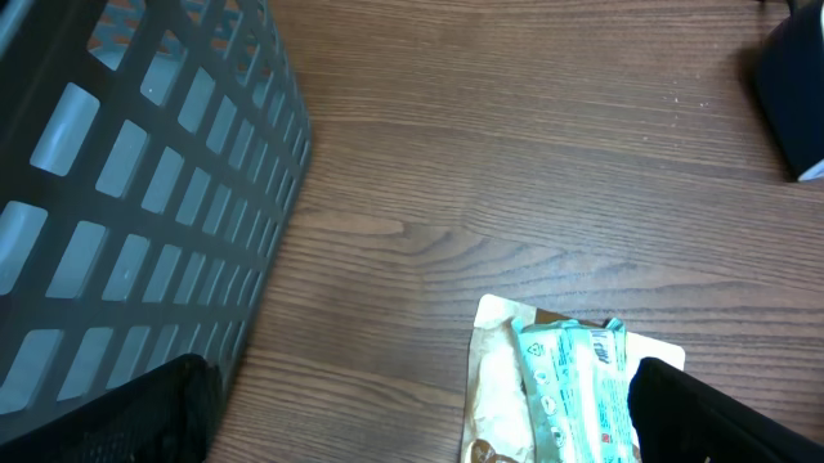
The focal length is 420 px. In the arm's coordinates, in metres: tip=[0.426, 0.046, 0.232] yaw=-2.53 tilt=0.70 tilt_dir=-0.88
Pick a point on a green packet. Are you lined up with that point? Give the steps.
Green packet: at (573, 354)
Going straight down, the gripper lands at: (431, 349)
Error right in the image ≈ 0.098 m
Error up in the image ≈ -0.001 m
Image right, in the arm's axes = (cos(yaw), sin(yaw)) = (cos(-2.53), sin(-2.53)) = (-0.819, -0.574)
Image up, in the arm's axes = (-sin(yaw), cos(yaw)) = (0.574, -0.819)
Move = error right × image right + error up × image up = 0.098 × (-0.819, -0.574) + (-0.001) × (0.574, -0.819) = (-0.081, -0.055) m
Goal = tip + move = (0.426, 0.046) + (-0.081, -0.055) = (0.345, -0.009) m
Distance to move = √((-0.081)² + (-0.055)²) = 0.098 m
Lined up (within 0.02 m)? 0.098 ≥ 0.02, so no
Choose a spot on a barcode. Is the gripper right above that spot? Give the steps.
Barcode: at (601, 342)
Going straight down, the gripper lands at: (431, 349)
Error right in the image ≈ 0.120 m
Error up in the image ≈ 0.007 m
Image right, in the arm's axes = (cos(yaw), sin(yaw)) = (cos(-2.53), sin(-2.53)) = (-0.819, -0.574)
Image up, in the arm's axes = (-sin(yaw), cos(yaw)) = (0.574, -0.819)
Move = error right × image right + error up × image up = 0.120 × (-0.819, -0.574) + 0.007 × (0.574, -0.819) = (-0.094, -0.075) m
Goal = tip + move = (0.426, 0.046) + (-0.094, -0.075) = (0.332, -0.029) m
Distance to move = √((-0.094)² + (-0.075)²) = 0.120 m
Lined up (within 0.02 m)? 0.120 ≥ 0.02, so no
